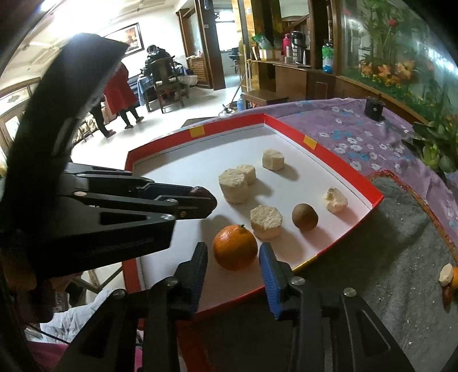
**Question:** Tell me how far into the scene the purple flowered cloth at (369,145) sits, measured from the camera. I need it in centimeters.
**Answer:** 26.1 cm.

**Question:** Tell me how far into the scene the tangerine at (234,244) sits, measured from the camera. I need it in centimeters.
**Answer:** 11.0 cm.

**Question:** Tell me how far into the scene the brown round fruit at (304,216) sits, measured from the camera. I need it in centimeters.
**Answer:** 14.3 cm.

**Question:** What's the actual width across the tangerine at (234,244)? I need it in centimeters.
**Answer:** 3.0 cm.

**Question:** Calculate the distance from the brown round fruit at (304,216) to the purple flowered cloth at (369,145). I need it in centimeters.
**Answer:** 27.8 cm.

